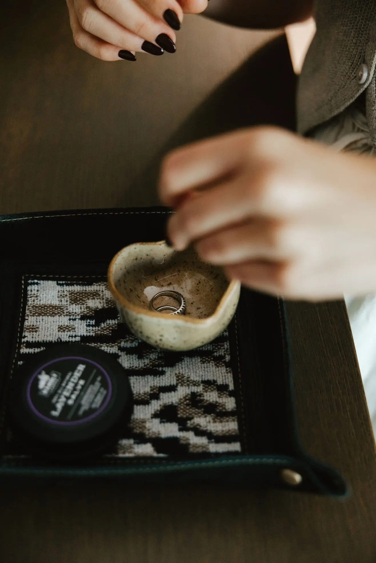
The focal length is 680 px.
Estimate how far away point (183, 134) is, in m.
0.547
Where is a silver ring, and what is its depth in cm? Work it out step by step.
Pixel: (170, 307)
Edges: (150, 300), (186, 304)
Apparent size = sqrt((186 - 150)^2 + (304 - 300)^2) = 36 px
Real size ≈ 2.3 cm
Distance from the camera = focal length * real size / apparent size = 680 * 2.3 / 36 = 43.4 cm
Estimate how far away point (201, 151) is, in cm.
32.1
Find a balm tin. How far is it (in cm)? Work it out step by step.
Pixel: (70, 401)
Edges: (10, 418), (129, 385)
Apparent size = sqrt((129 - 10)^2 + (418 - 385)^2) = 123 px
Real size ≈ 6.7 cm
Distance from the camera = focal length * real size / apparent size = 680 * 6.7 / 123 = 37.0 cm
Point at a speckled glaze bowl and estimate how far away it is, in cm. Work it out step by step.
Pixel: (175, 276)
Edges: (109, 267), (229, 321)
Apparent size = sqrt((229 - 109)^2 + (321 - 267)^2) = 132 px
Real size ≈ 8.3 cm
Distance from the camera = focal length * real size / apparent size = 680 * 8.3 / 132 = 42.8 cm
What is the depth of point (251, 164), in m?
0.314
